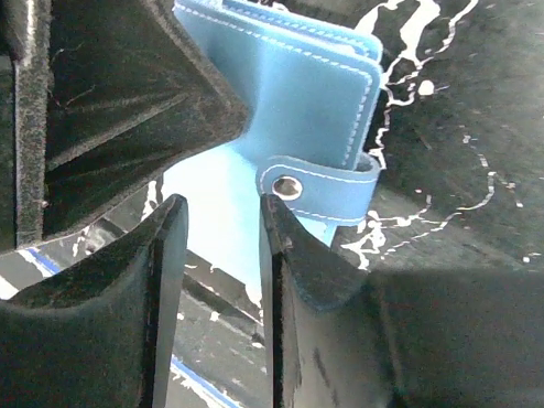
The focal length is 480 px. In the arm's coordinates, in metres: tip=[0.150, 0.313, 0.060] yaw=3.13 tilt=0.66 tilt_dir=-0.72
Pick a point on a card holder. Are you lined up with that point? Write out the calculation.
Card holder: pixel (295, 99)
Spot straight below the gripper: (254, 174)
Error right in the image ≈ 0.012 m
Error up in the image ≈ 0.028 m
Image right, in the arm's axes = (cos(yaw), sin(yaw)) = (cos(3.13), sin(3.13)) = (-1.000, 0.012)
Image up, in the arm's axes = (-sin(yaw), cos(yaw)) = (-0.012, -1.000)
Move = error right × image right + error up × image up = 0.012 × (-1.000, 0.012) + 0.028 × (-0.012, -1.000) = (-0.012, -0.028) m
Target = tip + move = (0.150, 0.313) + (-0.012, -0.028) = (0.138, 0.285) m
Length of the move = √((-0.012)² + (-0.028)²) = 0.030 m
Lined up (within 0.02 m)? 0.030 ≥ 0.02, so no
